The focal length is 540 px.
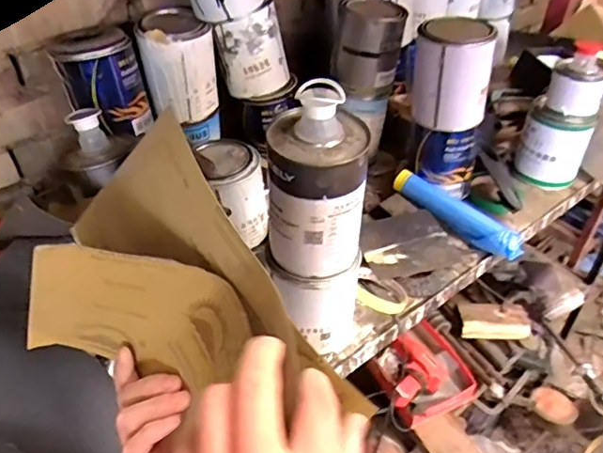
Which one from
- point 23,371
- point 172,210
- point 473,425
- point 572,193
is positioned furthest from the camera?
point 473,425

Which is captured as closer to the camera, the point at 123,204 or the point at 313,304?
the point at 123,204

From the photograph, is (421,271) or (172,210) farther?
(421,271)

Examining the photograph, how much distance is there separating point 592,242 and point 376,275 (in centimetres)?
101.0

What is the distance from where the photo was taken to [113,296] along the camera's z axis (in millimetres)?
356

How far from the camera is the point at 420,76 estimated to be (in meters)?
0.79

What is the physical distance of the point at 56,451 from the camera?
48.4 centimetres

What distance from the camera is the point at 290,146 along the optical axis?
1.640ft

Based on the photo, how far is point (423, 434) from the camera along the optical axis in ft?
3.37

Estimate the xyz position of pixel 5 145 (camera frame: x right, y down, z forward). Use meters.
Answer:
(-0.420, -0.115, 0.782)

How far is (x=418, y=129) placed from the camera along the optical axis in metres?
0.86

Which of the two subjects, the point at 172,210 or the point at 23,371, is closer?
the point at 172,210

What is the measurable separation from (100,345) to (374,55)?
0.62 meters

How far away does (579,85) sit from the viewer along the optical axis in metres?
0.84

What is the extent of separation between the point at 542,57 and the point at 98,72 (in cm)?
85.7

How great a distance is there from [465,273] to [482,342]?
51.9cm

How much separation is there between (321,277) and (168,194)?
0.26 metres

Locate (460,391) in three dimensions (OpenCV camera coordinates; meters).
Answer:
(0.315, 0.326, 1.068)

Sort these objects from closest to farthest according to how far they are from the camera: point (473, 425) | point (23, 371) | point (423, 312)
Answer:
point (23, 371)
point (423, 312)
point (473, 425)

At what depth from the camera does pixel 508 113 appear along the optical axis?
105.9 centimetres

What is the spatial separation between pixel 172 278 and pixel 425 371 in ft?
2.73

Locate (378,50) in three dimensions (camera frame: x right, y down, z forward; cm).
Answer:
(11.8, -26.8, 83.4)

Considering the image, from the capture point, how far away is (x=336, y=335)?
2.146 ft
